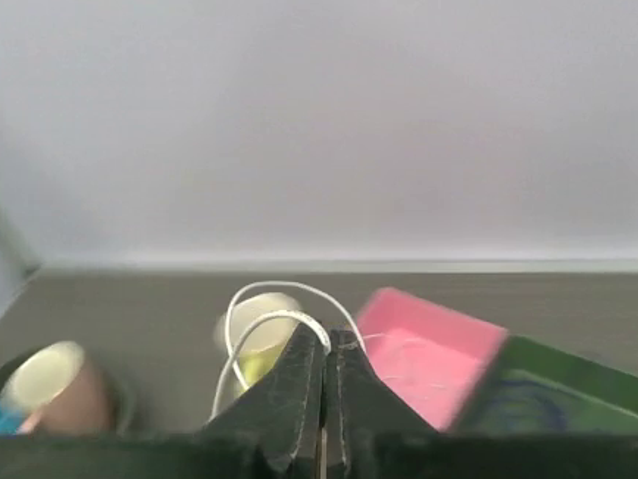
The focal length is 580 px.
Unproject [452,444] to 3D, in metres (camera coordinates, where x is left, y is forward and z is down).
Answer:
(-0.008, 0.034, 0.012)

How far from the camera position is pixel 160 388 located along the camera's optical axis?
0.722 m

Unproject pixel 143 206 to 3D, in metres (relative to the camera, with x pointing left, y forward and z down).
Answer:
(0.261, 0.869, -0.048)

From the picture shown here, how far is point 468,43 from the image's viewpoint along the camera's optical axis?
1.914 feet

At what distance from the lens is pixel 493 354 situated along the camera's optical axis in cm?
56.0

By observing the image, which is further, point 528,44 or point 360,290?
point 360,290

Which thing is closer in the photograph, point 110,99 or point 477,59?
point 477,59

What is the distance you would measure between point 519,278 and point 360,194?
0.226 m

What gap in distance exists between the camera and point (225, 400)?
680 millimetres

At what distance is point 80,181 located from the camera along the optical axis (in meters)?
0.867

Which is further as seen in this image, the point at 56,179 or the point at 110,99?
the point at 56,179

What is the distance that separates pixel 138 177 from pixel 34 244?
1.012 ft

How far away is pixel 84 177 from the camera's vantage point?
0.858m

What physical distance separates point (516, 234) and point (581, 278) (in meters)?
0.094

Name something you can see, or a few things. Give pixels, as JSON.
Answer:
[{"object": "white cable", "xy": [269, 284]}]

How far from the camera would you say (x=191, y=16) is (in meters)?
0.645

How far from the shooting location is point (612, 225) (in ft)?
2.223

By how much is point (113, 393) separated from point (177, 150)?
0.321 meters
